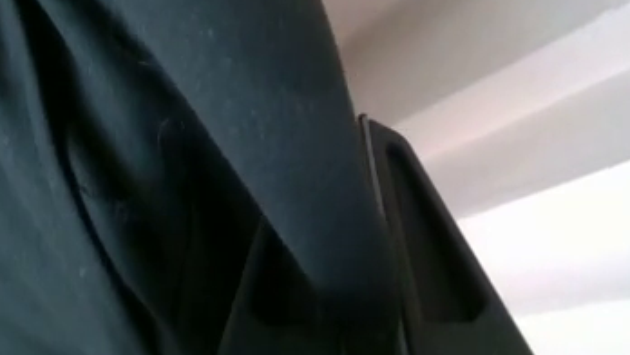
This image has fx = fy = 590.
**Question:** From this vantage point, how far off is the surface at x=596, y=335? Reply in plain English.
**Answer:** 31.7 inches or so.

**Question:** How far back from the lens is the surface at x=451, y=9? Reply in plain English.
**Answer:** Depth: 26.0 inches.

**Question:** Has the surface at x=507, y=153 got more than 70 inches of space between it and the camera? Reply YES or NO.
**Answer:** NO

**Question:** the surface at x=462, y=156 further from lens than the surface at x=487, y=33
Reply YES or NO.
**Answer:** YES

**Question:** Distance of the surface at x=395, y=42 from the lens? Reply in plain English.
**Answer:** 28.9 inches from the camera.

